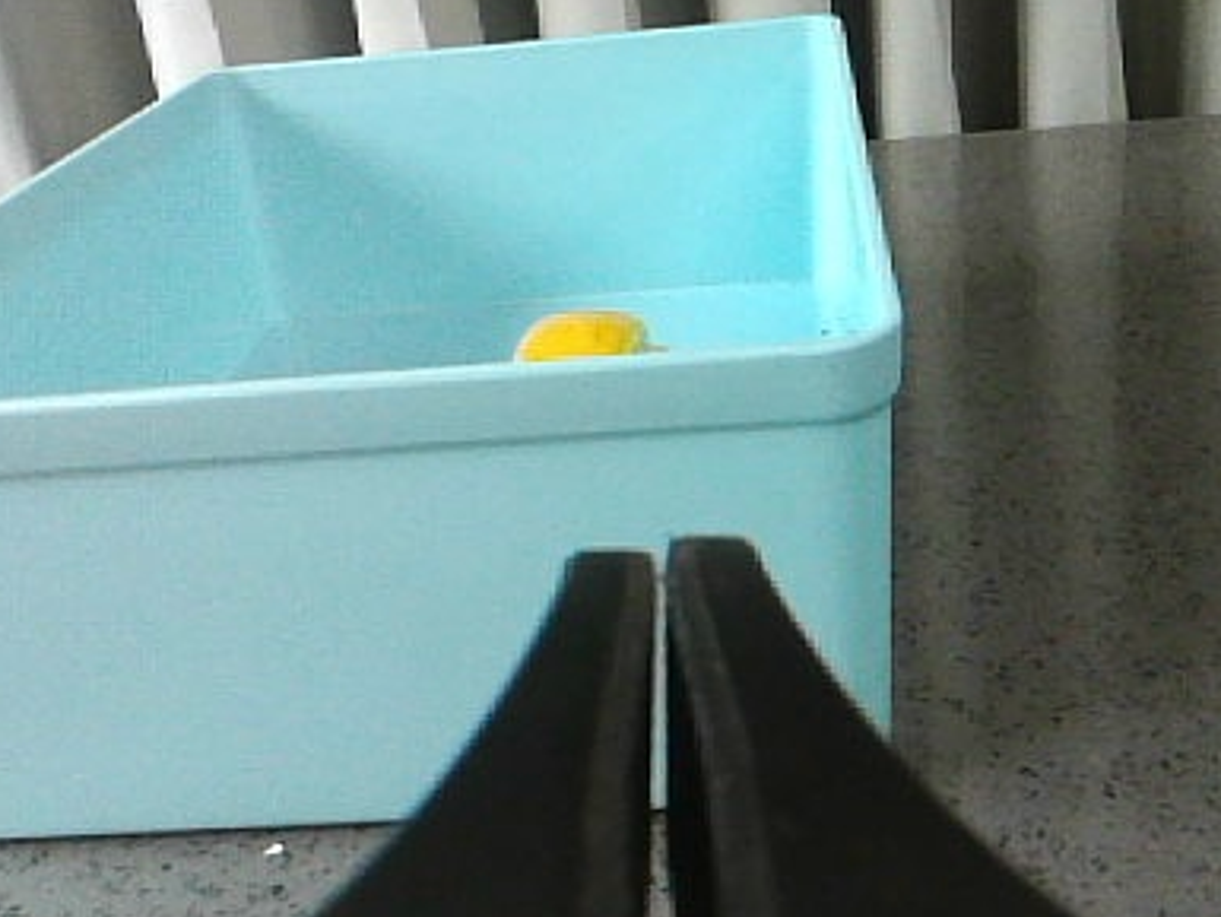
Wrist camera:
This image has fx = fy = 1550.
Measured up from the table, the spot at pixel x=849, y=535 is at 6.8 centimeters.
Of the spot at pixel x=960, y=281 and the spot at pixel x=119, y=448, the spot at pixel x=960, y=281 is lower.
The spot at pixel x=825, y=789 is 16.1 centimeters above the table.
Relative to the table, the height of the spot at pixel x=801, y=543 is 6.7 centimeters.
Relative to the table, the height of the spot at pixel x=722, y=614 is 15.9 centimeters.
